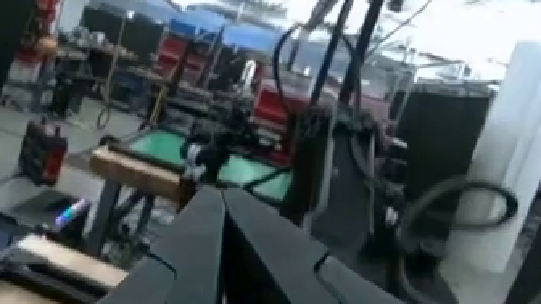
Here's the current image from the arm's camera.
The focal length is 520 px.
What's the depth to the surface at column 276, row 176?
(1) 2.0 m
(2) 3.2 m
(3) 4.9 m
1
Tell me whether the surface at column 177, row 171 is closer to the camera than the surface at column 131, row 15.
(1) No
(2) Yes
2
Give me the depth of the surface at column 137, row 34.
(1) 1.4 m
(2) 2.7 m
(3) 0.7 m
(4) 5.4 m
4
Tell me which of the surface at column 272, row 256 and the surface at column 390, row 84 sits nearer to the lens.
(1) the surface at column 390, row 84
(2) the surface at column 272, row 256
2
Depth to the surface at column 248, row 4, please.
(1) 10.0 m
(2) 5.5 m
2
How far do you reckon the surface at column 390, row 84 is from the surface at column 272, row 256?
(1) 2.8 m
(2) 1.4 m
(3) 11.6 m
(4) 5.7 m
4
